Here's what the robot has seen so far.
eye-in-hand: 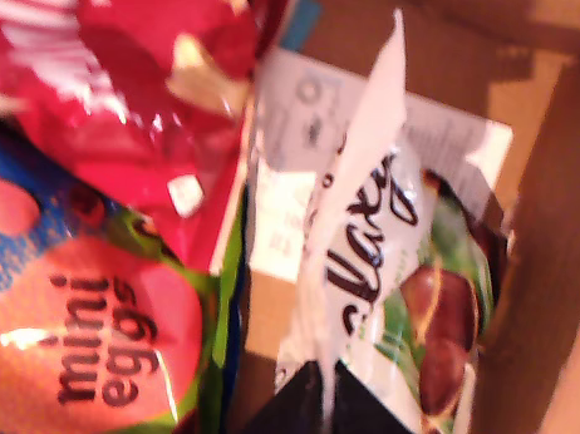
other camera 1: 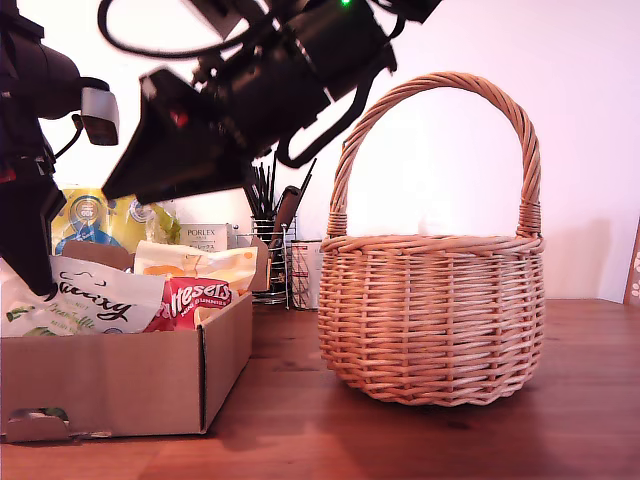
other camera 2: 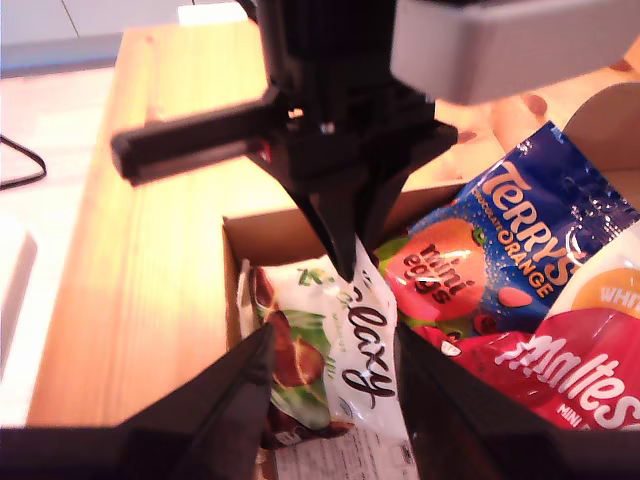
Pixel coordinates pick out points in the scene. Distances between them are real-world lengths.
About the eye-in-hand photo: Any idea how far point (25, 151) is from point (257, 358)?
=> roughly 105 mm
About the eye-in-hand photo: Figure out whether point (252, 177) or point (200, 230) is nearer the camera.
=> point (200, 230)
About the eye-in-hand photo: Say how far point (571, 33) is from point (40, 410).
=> roughly 211 mm
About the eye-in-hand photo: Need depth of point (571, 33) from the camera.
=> roughly 199 mm
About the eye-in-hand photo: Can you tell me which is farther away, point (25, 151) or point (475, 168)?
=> point (475, 168)
